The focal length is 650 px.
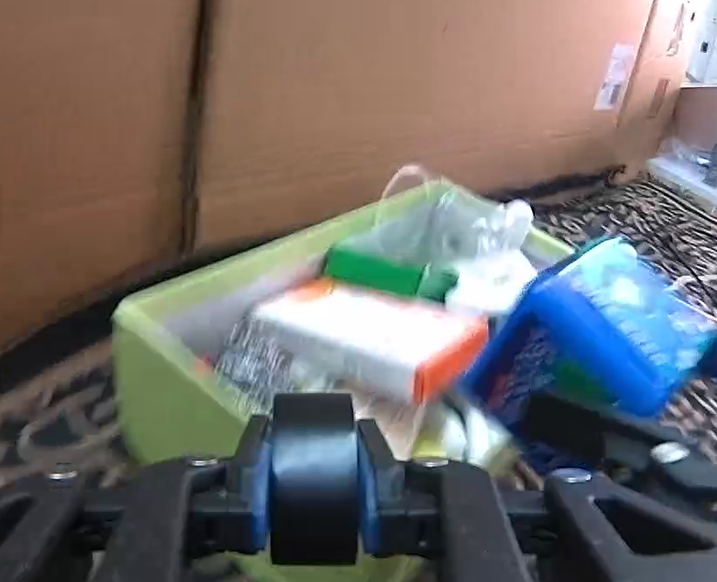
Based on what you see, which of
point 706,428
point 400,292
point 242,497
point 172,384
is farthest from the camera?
point 706,428

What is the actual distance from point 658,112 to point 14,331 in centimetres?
100.2

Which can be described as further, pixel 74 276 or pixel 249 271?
pixel 74 276

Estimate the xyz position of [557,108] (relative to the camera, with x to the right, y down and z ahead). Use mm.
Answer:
(231, -208, 701)

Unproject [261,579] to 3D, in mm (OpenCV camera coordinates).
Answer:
(-43, 133, 274)

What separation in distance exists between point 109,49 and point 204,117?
0.265ft

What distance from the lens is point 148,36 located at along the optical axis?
1.088ft

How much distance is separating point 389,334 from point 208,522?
0.241 metres

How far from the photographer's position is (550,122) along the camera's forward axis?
2.319ft

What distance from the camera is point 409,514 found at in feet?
0.333

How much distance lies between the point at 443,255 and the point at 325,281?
0.261 ft

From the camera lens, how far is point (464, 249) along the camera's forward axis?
405mm

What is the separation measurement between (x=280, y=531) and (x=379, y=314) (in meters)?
0.240

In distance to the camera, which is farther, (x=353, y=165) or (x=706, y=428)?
(x=353, y=165)

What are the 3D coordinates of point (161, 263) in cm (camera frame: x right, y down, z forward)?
(-13.3, -1.9, 42.5)

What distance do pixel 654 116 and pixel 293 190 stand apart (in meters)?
0.770

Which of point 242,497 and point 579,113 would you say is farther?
point 579,113

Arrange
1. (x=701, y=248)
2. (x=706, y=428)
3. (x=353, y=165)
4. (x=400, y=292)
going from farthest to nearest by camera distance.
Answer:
(x=701, y=248), (x=353, y=165), (x=706, y=428), (x=400, y=292)

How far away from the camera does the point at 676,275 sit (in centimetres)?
65.4

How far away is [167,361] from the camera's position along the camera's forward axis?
26.1cm

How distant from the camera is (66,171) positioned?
1.110 ft

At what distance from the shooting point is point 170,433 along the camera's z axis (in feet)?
0.930

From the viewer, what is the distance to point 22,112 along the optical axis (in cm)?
29.8
